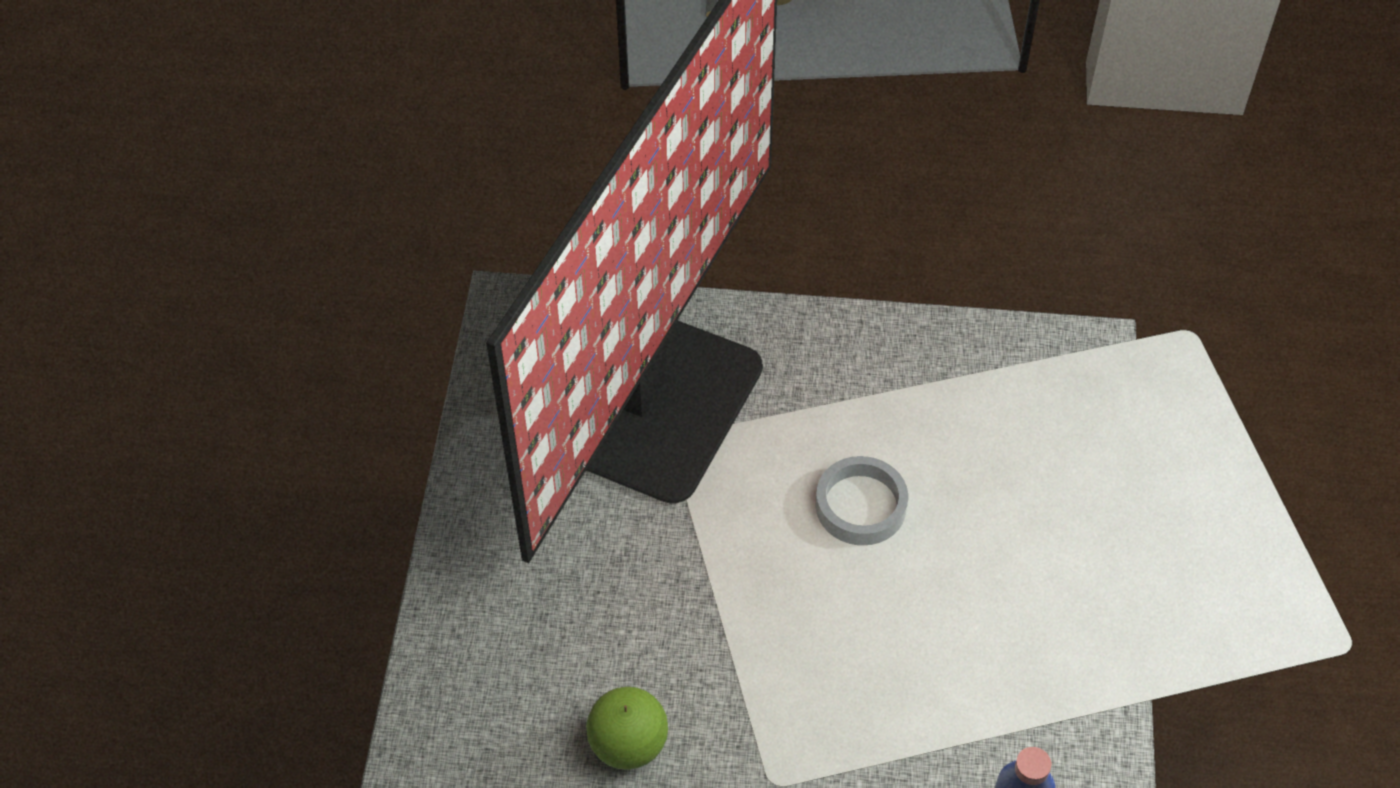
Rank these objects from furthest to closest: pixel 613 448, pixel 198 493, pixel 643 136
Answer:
1. pixel 198 493
2. pixel 613 448
3. pixel 643 136

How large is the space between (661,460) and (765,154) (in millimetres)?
362

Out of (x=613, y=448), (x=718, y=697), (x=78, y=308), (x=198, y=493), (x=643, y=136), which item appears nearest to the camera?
(x=643, y=136)

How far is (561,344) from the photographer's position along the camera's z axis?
5.525ft

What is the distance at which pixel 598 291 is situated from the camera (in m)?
1.726

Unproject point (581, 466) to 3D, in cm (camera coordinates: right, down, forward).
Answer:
(-11.8, 7.2, 186.6)

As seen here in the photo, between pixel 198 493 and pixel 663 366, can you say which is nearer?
pixel 663 366

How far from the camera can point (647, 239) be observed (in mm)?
1803

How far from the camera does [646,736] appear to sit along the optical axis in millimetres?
1765

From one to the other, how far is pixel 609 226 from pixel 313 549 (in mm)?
1376

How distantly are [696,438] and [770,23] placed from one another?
0.444 metres

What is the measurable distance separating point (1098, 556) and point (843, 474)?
0.277m

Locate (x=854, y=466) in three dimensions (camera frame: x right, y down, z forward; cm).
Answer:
(16.3, 7.7, 198.7)

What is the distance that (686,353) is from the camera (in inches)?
82.15

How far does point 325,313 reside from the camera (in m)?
3.172

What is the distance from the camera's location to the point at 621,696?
5.840 feet

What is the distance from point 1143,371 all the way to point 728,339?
1.511 feet

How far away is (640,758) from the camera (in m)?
1.770

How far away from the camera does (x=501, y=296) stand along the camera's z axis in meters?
2.149

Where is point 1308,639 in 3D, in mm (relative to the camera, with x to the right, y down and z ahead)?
(611, 246, 1887)

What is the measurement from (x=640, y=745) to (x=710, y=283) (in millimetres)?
1534

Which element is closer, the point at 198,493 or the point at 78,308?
the point at 198,493
